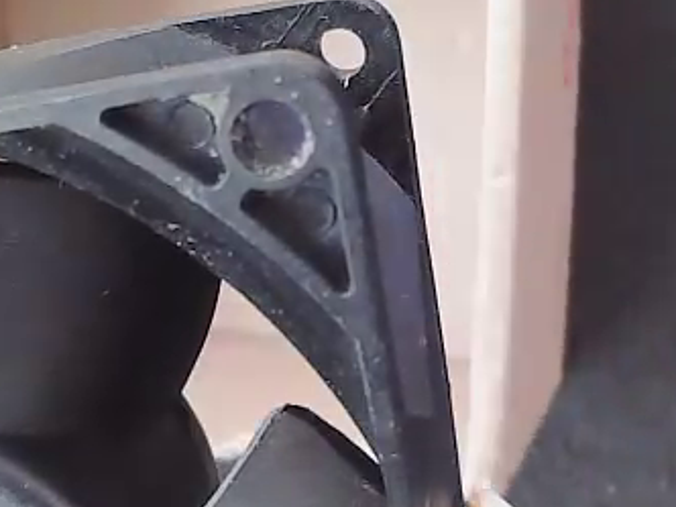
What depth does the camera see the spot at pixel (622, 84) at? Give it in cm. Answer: About 26.9 cm.
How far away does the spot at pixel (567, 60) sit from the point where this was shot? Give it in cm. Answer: About 24.9 cm.
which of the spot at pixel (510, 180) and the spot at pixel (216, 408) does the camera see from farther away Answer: The spot at pixel (216, 408).
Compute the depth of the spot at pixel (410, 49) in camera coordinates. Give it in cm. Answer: About 28.5 cm.
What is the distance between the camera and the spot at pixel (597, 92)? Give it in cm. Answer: About 27.1 cm.
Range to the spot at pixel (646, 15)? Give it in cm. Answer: About 26.5 cm.
